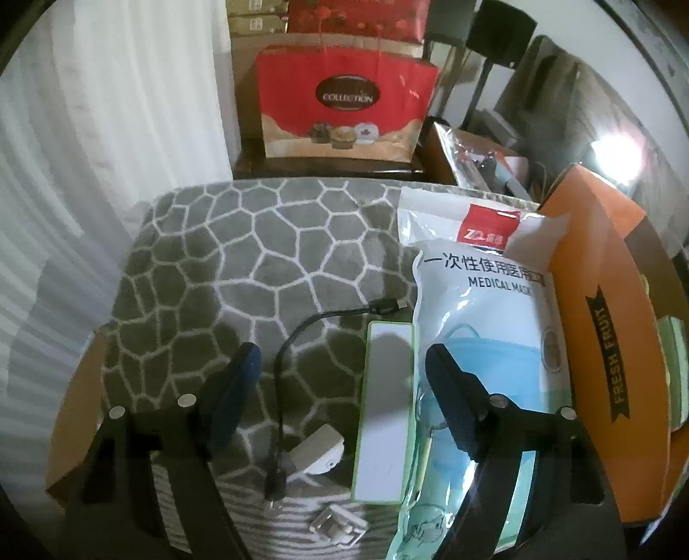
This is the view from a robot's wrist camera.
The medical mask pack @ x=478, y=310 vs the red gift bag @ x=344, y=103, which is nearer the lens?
medical mask pack

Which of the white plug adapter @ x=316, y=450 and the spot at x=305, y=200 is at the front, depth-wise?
white plug adapter @ x=316, y=450

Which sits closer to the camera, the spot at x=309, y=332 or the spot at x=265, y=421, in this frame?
spot at x=265, y=421

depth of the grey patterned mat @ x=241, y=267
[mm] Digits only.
173

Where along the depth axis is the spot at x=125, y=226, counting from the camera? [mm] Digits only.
211

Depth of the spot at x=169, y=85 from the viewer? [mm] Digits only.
202

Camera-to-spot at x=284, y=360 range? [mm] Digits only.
146

